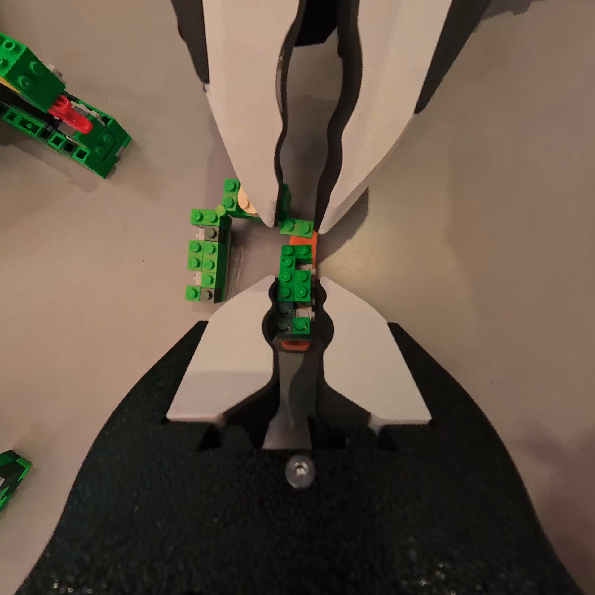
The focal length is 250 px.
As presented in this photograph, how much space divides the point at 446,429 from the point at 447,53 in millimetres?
108

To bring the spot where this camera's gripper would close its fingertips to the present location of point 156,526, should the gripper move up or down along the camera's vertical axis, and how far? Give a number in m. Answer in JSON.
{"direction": "down", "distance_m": 0.048}

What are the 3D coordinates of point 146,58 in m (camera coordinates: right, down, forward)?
(-0.102, -0.161, 0.168)

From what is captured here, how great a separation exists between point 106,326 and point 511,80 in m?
0.29

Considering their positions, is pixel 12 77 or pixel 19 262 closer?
pixel 12 77

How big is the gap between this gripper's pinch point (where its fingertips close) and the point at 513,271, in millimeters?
126

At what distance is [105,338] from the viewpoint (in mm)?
146

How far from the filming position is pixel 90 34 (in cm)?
17.1

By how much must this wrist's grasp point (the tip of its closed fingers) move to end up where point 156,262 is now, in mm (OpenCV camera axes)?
(-86, -13, 7)

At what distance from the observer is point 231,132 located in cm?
8.6

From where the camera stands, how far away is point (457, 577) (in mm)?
38

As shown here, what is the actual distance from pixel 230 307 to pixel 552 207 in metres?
0.20

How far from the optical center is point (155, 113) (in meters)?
0.16

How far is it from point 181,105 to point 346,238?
14.0 cm

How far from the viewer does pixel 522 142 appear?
0.510ft

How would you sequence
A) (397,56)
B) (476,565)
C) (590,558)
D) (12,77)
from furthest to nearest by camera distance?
(590,558)
(12,77)
(397,56)
(476,565)

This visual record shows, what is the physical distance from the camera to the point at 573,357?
0.14 metres

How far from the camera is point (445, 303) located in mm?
145

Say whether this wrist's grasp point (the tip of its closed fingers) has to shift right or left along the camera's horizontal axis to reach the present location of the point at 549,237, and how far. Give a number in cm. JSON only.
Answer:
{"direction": "right", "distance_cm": 14.9}

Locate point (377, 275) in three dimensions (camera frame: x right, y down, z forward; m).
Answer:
(0.047, -0.013, 0.147)

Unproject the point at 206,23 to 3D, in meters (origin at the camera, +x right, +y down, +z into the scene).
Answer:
(-0.025, -0.076, 0.069)

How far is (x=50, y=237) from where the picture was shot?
154 millimetres

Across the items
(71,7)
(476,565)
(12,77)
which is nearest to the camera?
(476,565)

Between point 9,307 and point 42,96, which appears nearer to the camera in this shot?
point 42,96

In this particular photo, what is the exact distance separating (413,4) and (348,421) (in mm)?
117

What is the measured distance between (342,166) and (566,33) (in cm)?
21.2
